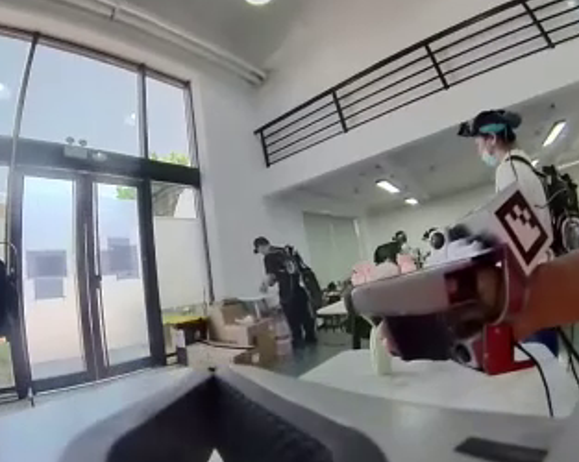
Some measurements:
How far back from the lens is point (357, 63)? (in m) Answer: About 3.59 m.
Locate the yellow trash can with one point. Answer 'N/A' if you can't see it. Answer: N/A
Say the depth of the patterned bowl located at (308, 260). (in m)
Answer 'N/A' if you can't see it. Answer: N/A
Find the mezzanine railing. Give the pixel, then the depth in m. Answer 'N/A' if you can't see it. Answer: (426, 71), 3.13 m
From the camera, how far is point (383, 56)? (in m) Answer: About 3.39 m.
